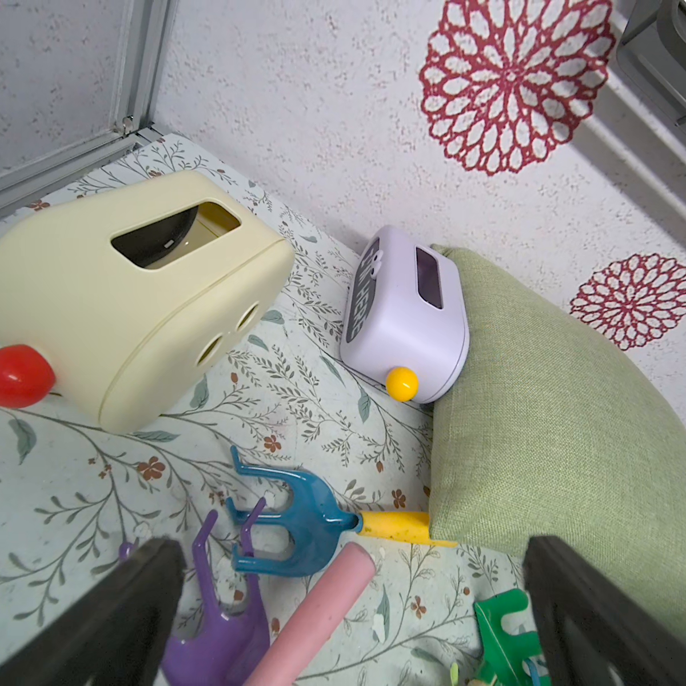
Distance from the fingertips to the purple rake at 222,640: 175 millimetres.
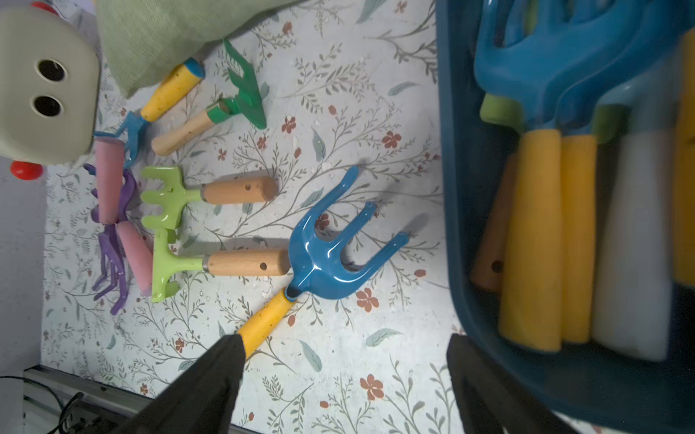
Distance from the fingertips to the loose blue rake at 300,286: 119 millimetres.
